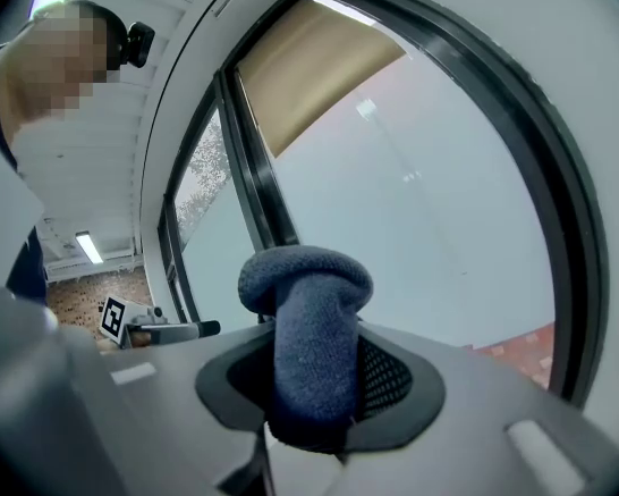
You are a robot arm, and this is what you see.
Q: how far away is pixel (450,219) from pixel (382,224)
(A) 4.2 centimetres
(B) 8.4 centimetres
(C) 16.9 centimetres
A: (C) 16.9 centimetres
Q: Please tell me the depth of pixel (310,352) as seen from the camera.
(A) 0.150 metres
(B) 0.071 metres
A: (B) 0.071 metres
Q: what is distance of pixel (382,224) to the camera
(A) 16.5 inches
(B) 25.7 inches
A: (A) 16.5 inches
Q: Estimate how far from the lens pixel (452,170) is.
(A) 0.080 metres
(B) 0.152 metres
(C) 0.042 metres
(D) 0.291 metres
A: (D) 0.291 metres
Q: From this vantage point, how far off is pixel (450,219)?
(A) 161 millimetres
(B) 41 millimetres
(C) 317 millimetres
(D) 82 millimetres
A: (C) 317 millimetres
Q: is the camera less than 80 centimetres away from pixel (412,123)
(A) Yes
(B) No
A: (A) Yes
